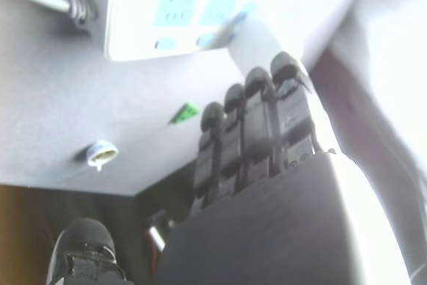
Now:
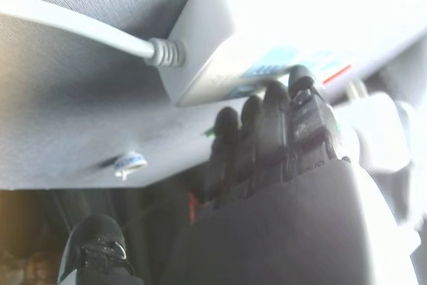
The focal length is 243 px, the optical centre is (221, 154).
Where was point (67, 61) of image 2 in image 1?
[10, 27]
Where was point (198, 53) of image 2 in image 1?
[102, 0]
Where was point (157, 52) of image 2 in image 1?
[72, 5]
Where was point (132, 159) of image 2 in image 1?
[102, 146]
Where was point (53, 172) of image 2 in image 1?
[29, 163]
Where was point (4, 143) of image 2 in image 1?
out of view
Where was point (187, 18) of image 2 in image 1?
out of view
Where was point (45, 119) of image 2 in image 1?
[5, 91]
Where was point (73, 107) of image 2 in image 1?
[27, 79]
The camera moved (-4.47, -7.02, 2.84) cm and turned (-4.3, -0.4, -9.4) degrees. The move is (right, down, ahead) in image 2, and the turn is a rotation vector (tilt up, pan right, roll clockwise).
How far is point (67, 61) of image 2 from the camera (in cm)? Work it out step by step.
Match in image 1: (10, 27)
Lens distortion: too large to triangulate
Depth ≈ 12.3 cm
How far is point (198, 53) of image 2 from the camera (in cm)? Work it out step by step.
Match in image 1: (102, 0)
Lens distortion: small
Corrected for the turn = (102, 0) rotated by (4.3, 0.4, 9.4) degrees = (127, -45)
Disparity in y = -45 - 53 = -98 px
Pixels from centre = -45 - 154 = -199 px
Depth = (focal length × move down - pixels from centre × move ahead) / disparity = (243 × (-7.02) - (-199) × 2.84) / (-98) = (-1705.86 - (-565.16)) / (-98) = -1140.7 / (-98) = 11.6 cm
